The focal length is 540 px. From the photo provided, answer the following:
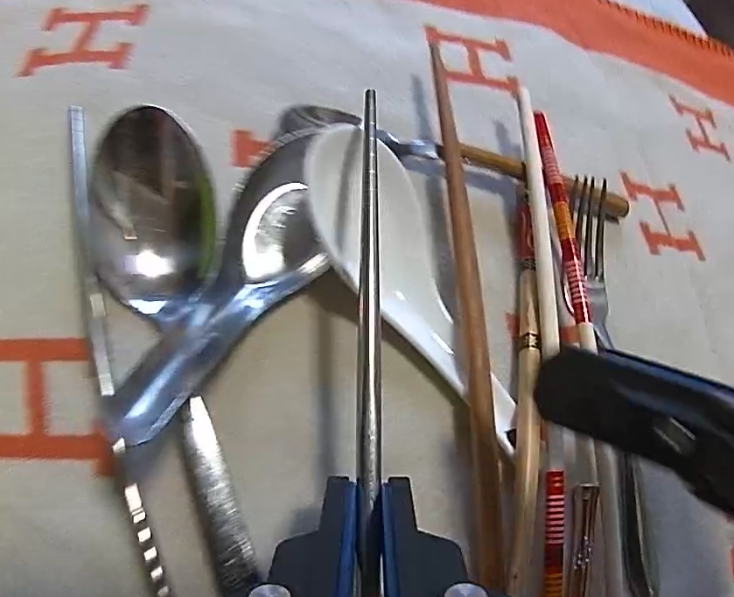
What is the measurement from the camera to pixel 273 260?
0.16 meters

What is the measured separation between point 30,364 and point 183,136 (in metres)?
0.08

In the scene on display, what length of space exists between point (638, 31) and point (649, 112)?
10.0 cm

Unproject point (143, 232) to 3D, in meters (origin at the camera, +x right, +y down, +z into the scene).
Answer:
(-0.063, -0.019, 0.142)

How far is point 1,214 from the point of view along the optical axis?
0.15 m

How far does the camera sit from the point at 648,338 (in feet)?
0.65

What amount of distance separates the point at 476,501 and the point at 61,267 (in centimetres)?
14.5

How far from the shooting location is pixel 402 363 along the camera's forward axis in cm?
16.4

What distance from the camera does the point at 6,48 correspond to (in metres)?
0.17

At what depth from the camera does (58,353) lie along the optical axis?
13.6 centimetres

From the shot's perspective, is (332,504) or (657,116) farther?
(657,116)

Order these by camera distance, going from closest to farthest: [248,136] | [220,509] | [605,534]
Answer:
1. [220,509]
2. [605,534]
3. [248,136]

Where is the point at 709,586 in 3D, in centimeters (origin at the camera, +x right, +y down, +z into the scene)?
(13.8, 11.1, 16.0)

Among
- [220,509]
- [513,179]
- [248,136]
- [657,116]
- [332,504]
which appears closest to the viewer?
[332,504]

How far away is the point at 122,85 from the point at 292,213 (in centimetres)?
8.9

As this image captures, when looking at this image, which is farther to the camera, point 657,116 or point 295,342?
point 657,116

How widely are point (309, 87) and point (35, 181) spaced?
0.11 metres

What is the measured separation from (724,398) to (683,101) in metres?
0.29

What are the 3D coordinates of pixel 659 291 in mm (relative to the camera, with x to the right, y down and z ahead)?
(127, -5, 210)

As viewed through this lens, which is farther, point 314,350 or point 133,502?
point 314,350

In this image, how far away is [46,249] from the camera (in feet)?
0.48

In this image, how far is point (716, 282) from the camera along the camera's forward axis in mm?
228

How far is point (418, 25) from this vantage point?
0.24 metres
